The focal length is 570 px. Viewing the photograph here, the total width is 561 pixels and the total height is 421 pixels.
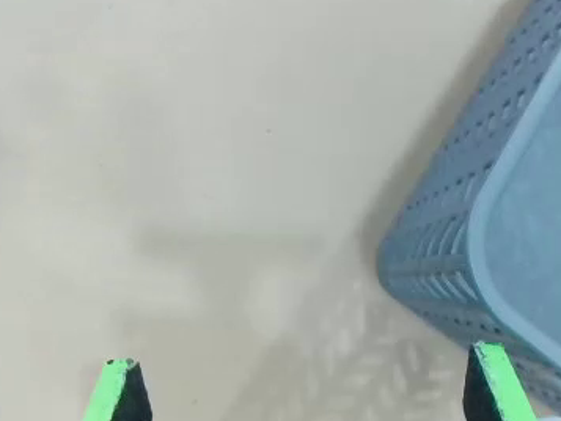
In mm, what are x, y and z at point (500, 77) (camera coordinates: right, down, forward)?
(89, -55, 218)

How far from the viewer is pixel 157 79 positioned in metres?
0.253

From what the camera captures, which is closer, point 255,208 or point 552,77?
point 552,77

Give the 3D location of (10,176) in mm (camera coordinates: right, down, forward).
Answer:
(-123, -15, 241)

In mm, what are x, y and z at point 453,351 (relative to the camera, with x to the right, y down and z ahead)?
(80, 66, 253)

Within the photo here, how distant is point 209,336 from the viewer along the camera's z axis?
242 mm

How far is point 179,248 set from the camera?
24.6 cm

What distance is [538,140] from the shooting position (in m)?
0.267

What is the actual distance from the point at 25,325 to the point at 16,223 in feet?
0.149

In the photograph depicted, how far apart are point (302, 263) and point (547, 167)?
133mm

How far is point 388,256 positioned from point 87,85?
0.508 ft

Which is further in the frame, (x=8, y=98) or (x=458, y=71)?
(x=458, y=71)

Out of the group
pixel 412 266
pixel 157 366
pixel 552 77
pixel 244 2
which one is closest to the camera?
pixel 552 77

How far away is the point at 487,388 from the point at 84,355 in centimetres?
18.3

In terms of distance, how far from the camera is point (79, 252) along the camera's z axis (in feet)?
0.789

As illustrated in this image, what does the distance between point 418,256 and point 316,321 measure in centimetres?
7.7

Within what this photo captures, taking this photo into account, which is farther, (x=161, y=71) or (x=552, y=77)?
(x=161, y=71)

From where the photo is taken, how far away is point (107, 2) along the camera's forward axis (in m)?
0.256

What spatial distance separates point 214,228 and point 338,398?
9.3cm

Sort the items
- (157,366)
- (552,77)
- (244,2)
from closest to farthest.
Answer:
(552,77), (157,366), (244,2)

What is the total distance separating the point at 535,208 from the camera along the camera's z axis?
26.3cm

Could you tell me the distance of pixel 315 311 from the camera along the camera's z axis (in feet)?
0.815

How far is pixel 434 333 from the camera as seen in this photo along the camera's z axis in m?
0.253
